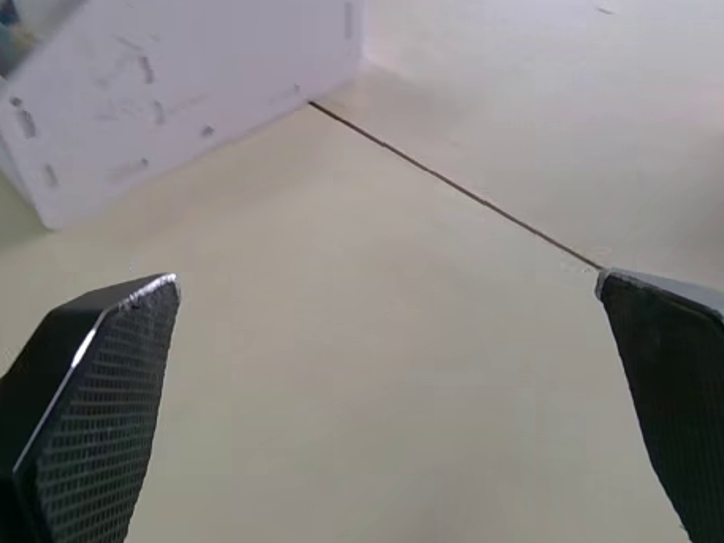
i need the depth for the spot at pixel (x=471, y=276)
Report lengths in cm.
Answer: 25.0
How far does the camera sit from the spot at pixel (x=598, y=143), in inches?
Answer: 12.2
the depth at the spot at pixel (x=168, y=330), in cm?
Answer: 9.3
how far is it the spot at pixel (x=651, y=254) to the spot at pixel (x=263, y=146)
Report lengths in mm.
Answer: 183
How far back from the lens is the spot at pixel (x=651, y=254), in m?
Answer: 0.258
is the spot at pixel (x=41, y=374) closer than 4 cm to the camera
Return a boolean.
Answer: false
